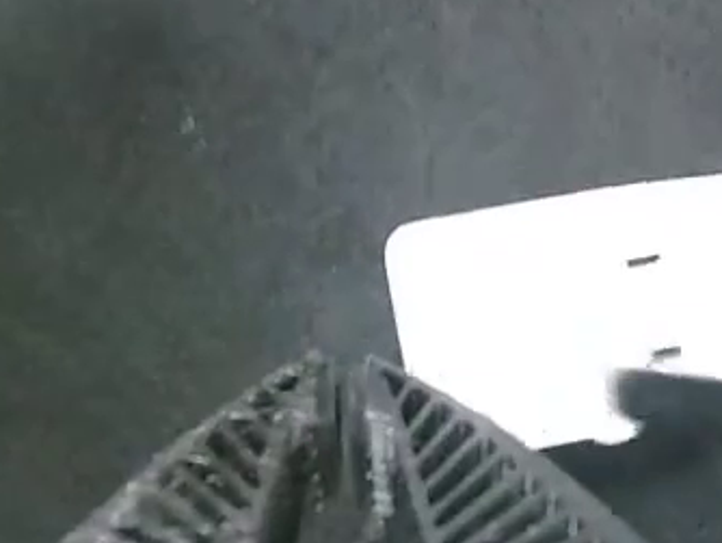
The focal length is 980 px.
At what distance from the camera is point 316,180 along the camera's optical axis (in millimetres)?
142

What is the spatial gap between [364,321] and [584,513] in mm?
51

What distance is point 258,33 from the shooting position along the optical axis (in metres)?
0.144

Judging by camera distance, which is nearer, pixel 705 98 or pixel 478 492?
pixel 478 492

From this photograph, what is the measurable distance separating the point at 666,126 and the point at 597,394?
1.56 inches

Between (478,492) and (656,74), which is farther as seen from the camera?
(656,74)

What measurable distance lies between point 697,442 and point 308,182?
66mm

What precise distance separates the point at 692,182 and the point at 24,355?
0.323 ft

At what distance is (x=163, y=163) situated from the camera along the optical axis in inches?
5.69

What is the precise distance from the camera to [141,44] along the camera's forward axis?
14.6 cm

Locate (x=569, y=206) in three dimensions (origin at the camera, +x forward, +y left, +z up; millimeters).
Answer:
(138, -30, 9)

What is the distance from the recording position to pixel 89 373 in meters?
0.144

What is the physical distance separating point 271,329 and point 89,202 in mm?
32

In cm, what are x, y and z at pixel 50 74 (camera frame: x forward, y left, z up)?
(14.7, 4.5, 2.9)

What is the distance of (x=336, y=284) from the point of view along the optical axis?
0.463 ft

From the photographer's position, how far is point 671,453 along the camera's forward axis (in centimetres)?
13.5

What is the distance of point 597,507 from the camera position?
9.9 centimetres

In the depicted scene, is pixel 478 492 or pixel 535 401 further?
pixel 535 401

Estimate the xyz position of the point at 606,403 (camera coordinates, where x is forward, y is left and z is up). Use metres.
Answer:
(0.135, -0.034, -0.018)

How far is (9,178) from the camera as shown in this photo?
14.6 cm

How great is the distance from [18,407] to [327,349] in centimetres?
4.5
